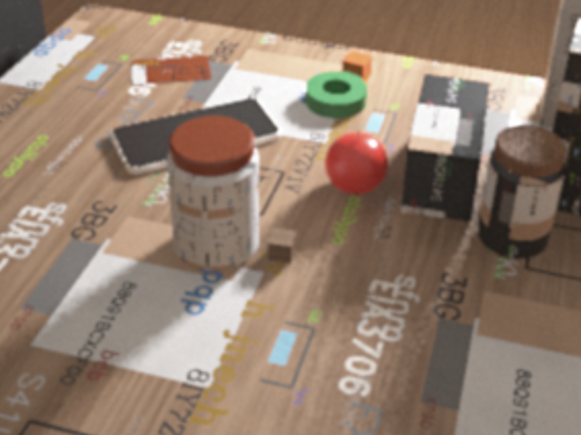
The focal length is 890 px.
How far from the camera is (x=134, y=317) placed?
718mm

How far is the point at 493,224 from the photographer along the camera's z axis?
0.751 metres

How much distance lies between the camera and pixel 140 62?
1.014 m

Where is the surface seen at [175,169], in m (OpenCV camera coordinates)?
(-0.090, -0.038, 0.703)

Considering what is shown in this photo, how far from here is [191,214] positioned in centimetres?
71.4

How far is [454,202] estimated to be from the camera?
31.29 inches

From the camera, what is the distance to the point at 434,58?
2381 millimetres

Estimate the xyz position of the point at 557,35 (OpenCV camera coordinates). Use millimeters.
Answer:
(267, -180, 856)

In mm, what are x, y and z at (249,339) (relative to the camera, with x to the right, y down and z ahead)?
(-31, 93, 700)

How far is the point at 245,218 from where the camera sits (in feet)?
2.387

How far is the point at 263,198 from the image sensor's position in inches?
32.71

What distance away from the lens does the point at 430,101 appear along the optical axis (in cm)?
82.8
